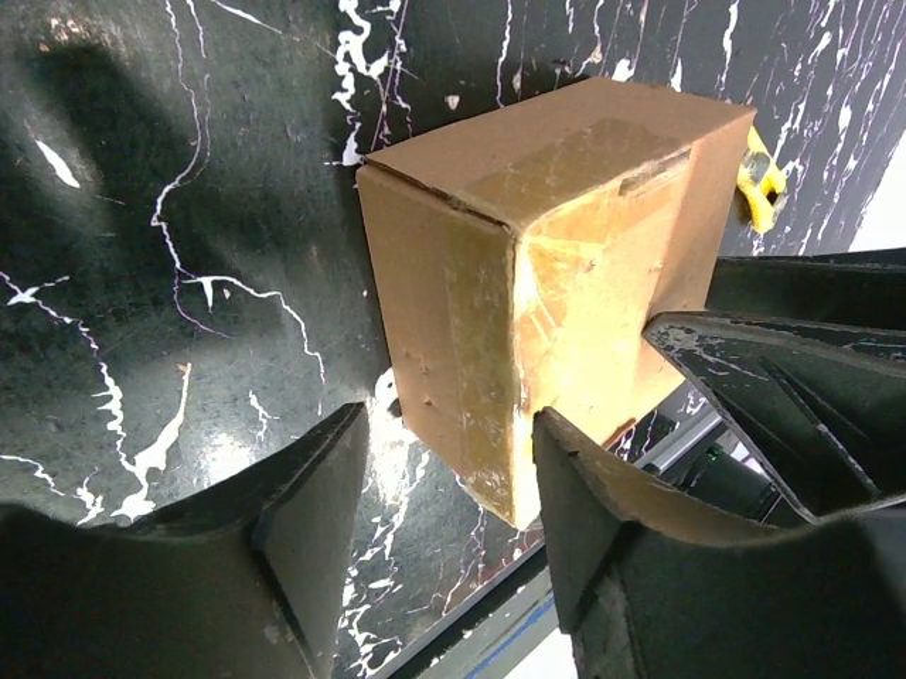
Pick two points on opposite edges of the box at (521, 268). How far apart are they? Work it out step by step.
Actual span ≈ 13.9 cm
Opposite edges: (465, 483), (570, 87)
Span in pixels = √((570 - 465)² + (483 - 87)²) = 410 px
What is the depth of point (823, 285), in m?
0.18
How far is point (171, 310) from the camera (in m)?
0.14
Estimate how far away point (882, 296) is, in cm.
17.4
